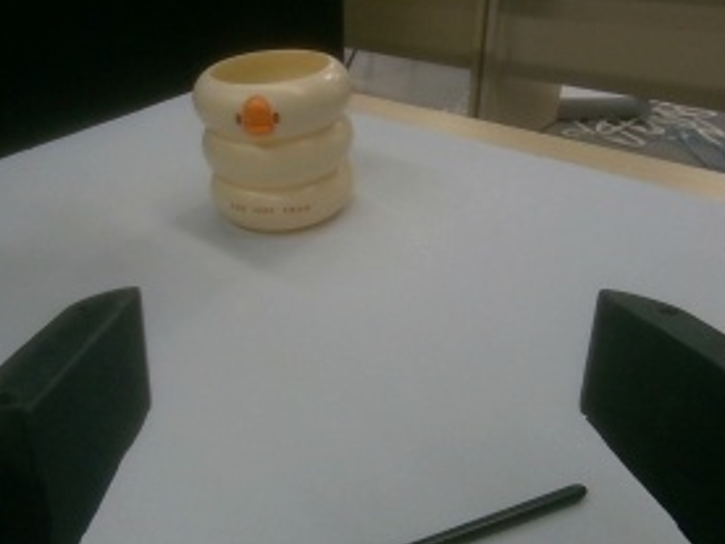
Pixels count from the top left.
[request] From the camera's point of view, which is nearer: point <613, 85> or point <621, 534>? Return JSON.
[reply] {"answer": "point <621, 534>"}
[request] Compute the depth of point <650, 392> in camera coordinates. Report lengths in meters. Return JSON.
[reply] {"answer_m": 0.09}
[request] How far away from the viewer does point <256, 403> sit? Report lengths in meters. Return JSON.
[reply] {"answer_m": 0.27}
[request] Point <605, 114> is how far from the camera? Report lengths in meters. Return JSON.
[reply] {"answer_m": 2.47}
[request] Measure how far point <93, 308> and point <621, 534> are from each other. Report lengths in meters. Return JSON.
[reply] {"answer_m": 0.21}
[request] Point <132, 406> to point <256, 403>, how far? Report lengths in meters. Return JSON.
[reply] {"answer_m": 0.18}
